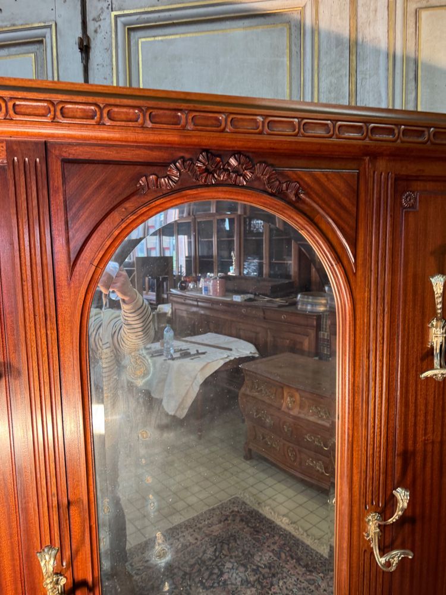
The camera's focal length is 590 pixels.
Prompt: Let's figure out how wide the mirror glass @ (213,407) is. Give it in metres. Answer in JSON.
Response: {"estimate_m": 0.475}

Prompt: How far is the carved scroll ornament @ (222,174) away from the mirror glass @ (213,407)? Give it in metres. Answer in JSON.
Response: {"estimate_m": 0.447}

Prompt: longest dimension the carved scroll ornament @ (222,174)
Give it in metres. Answer in JSON.
Response: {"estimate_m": 0.279}

